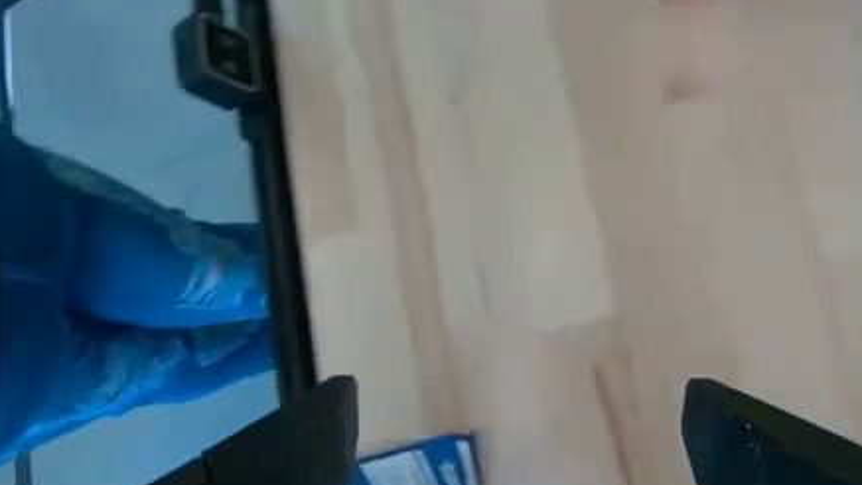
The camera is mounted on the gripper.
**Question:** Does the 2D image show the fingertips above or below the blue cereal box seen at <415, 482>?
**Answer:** above

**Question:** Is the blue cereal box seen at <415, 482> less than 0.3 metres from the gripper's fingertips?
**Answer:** yes

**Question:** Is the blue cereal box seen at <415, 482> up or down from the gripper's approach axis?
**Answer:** down

